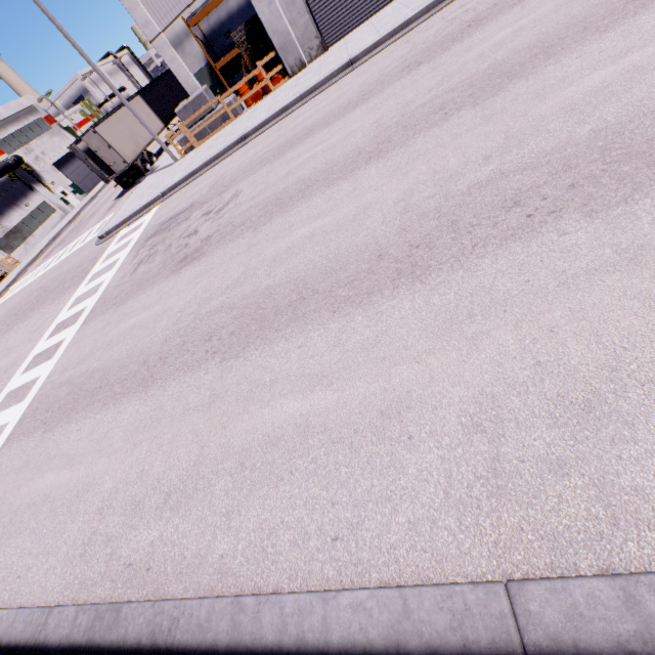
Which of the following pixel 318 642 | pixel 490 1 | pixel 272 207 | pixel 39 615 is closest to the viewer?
pixel 318 642

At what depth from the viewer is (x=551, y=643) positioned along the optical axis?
1.80 meters

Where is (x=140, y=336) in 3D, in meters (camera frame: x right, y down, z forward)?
(-4.20, 0.20, 7.36)

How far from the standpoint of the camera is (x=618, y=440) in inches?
87.1

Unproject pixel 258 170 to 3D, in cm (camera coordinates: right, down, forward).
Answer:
(-219, -498, 1039)

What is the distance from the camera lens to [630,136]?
12.1 ft

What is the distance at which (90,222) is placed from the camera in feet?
82.4

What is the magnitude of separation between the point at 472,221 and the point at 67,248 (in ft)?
92.3

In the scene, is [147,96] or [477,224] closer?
[477,224]

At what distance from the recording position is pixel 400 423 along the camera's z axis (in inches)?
121

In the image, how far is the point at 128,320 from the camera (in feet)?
27.3

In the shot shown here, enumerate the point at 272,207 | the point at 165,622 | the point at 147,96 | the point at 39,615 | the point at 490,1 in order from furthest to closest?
the point at 147,96, the point at 490,1, the point at 272,207, the point at 39,615, the point at 165,622

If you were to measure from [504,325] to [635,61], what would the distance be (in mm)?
4480

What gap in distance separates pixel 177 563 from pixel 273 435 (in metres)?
1.57

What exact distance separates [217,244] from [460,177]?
591 centimetres

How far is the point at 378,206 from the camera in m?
5.52

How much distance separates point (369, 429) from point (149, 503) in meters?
3.05

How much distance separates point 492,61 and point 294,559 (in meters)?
8.93

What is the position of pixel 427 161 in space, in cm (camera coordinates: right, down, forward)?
(170, -283, 557)

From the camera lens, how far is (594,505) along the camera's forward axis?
6.86 ft

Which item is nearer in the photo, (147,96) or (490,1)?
(490,1)

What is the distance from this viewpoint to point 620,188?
335cm

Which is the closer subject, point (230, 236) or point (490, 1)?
point (230, 236)
